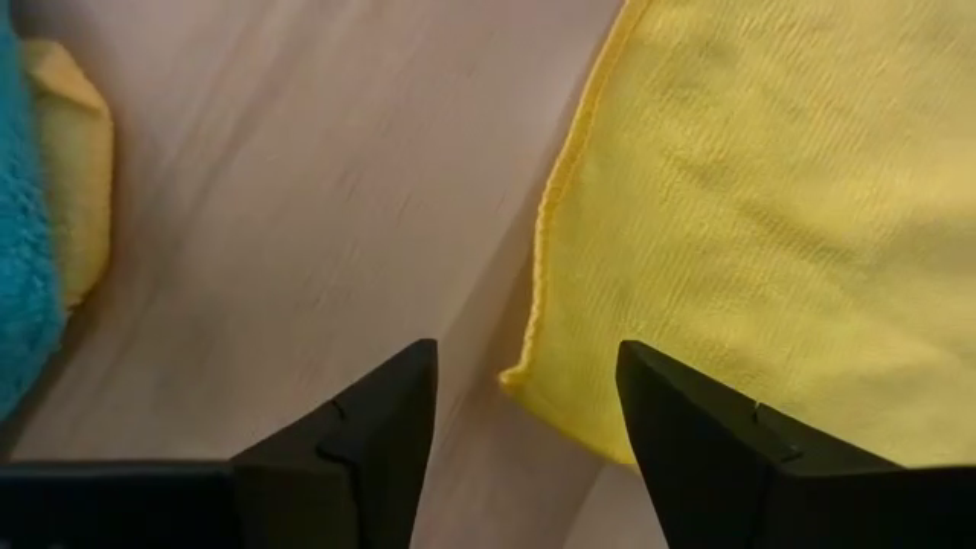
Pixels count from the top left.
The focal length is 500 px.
Question: To spot the yellow towel seen at (72, 112) near the end of an edge-to-edge sweep of the photo, should the sweep begin at the right or left edge?
Answer: Right.

Question: The yellow towel seen at (72, 112) sits toward which compass direction, east or west, if this photo was taken with the camera level and looking north?
Answer: West.

Question: If the cloth seen at (32, 317) were pushed sideways toward the image's middle, would it go right or left?
Answer: Right.

